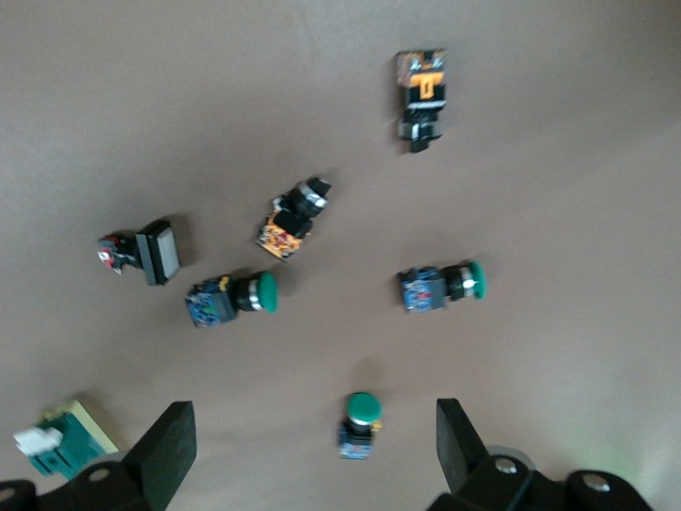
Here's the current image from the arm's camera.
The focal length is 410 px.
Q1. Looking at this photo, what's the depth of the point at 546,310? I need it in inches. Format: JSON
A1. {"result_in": 17.6}

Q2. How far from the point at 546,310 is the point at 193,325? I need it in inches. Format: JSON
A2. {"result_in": 14.7}

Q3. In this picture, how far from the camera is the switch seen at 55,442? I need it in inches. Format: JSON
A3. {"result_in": 15.9}

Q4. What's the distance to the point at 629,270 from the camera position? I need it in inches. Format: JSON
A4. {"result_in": 17.1}

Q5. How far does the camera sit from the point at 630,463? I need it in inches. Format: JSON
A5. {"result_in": 22.4}

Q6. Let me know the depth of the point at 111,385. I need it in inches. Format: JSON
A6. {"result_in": 17.2}

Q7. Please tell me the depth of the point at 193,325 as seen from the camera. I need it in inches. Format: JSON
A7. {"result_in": 16.3}

